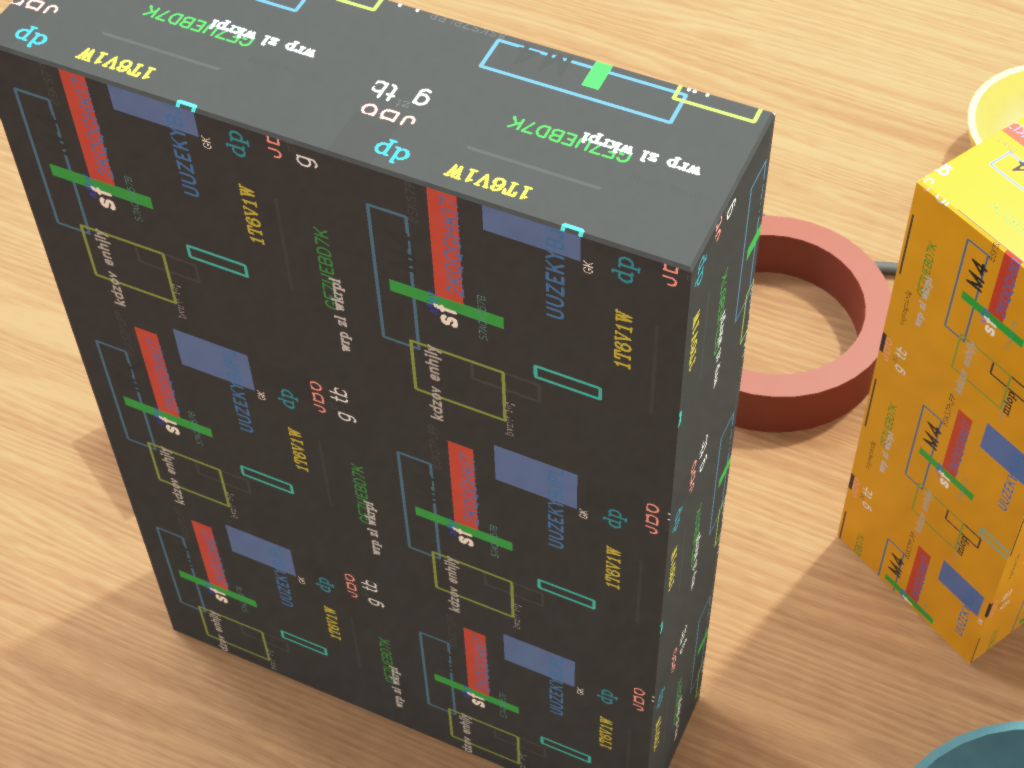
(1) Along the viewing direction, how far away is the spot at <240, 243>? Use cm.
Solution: 46.1 centimeters.
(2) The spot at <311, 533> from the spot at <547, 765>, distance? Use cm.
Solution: Somewhere around 12.6 centimeters.
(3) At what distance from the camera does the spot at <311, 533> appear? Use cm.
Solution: Roughly 56.6 centimeters from the viewpoint.
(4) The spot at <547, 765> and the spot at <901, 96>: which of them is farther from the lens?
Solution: It's the spot at <901, 96>.
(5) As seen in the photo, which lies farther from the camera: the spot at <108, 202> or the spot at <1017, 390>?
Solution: I'd go with the spot at <1017, 390>.
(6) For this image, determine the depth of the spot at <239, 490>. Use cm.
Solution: About 56.5 centimeters from the camera.
